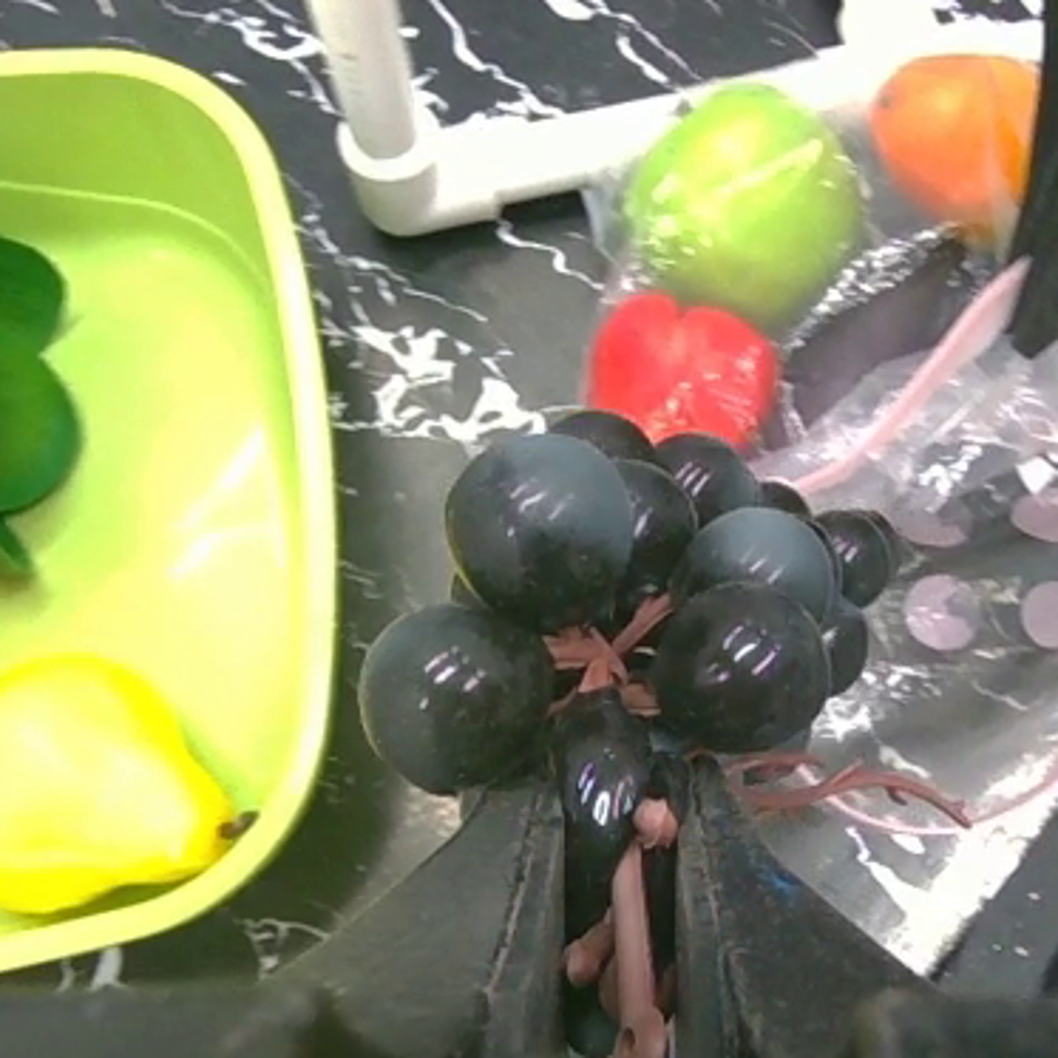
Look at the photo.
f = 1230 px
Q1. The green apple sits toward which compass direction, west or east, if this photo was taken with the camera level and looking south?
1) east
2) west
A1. 2

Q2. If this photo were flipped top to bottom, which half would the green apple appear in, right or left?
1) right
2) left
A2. 1

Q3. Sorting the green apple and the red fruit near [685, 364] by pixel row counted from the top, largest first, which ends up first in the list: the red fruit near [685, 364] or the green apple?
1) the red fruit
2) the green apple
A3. 1

